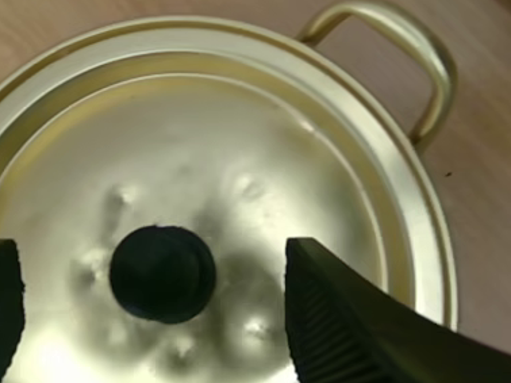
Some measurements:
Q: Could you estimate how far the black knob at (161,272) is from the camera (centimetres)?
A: 13.9 cm.
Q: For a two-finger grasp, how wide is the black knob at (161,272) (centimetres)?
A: 3.1 cm.
